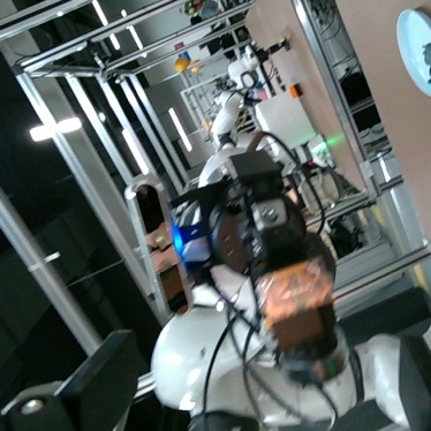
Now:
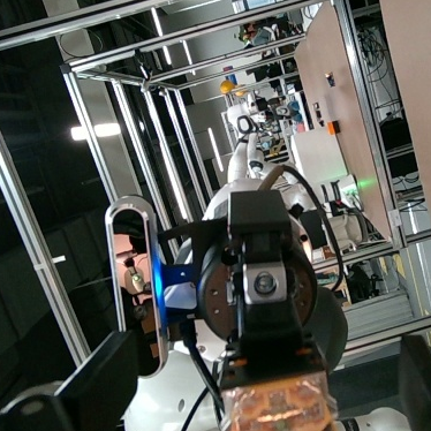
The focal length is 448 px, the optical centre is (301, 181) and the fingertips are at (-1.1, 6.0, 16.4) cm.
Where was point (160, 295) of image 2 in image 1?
[180, 251]
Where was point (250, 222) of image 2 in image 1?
[251, 173]
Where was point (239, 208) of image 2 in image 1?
[240, 164]
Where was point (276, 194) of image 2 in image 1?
[262, 152]
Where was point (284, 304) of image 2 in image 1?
[285, 226]
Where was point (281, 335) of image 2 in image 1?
[287, 245]
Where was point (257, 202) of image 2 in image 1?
[252, 158]
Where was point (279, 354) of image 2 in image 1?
[288, 258]
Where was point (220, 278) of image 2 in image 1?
[229, 226]
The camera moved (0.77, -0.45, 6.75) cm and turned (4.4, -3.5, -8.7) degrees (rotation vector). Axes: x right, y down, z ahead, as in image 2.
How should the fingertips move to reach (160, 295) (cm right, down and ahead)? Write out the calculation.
Same point in image 1: (180, 251)
Lens distortion: small
With the camera's turn undone = (180, 251) rotated by (-4.4, 3.5, 8.7) degrees = (196, 268)
Disparity in x = 196 - 160 = 36 px
Pixels from centre = 196 - 301 = -105 px
Depth = (focal length × move right - pixels from centre × move ahead) / disparity = (448 × 0.77 - (-105) × 6.75) / 36 = (344.96 - (-708.75)) / 36 = 1053.71 / 36 = 29.3 cm
Right of the camera = (x - centre x) × depth / focal length = (160 - 301) × 29.3 / 448 = -9.2 cm
Down from the camera = (y - centre y) × depth / focal length = (295 - 181) × 29.3 / 448 = 7.5 cm
Offset = (right, down, depth) - fingertips = (-9.2, 7.5, 29.3) - (-1.1, 6.0, 16.4) = (-8.1, 1.5, 12.9) cm
Would the fingertips close on that exact spot? no
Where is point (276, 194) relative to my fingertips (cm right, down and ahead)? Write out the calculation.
Same point in image 1: (262, 152)
Lens distortion: small, but the point shifts too little to triangulate reliably
Depth by eye ≈ 24.4 cm
Right of the camera = (x - centre x) × depth / focal length = (276 - 301) × 24.4 / 448 = -1.4 cm
Down from the camera = (y - centre y) × depth / focal length = (194 - 181) × 24.4 / 448 = 0.7 cm
Offset = (right, down, depth) - fingertips = (-1.4, 0.7, 24.4) - (-1.1, 6.0, 16.4) = (-0.3, -5.3, 8.0) cm
Would the fingertips close on that exact spot? no
